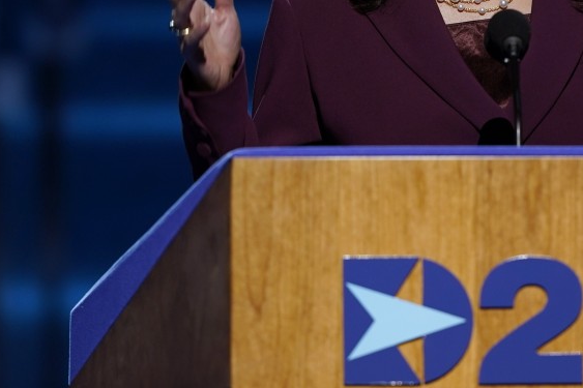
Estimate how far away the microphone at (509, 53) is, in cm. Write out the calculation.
Edges: (526, 15), (515, 145)
Actual size across the view ≈ 12.1 cm
Size in pixels = √((526 - 515)² + (145 - 15)²) = 130 px
Focal length ≈ 11310 px
Distance = focal length · actual size / size in pixels = 11310 · 12.1 / 130 = 1052.7 cm
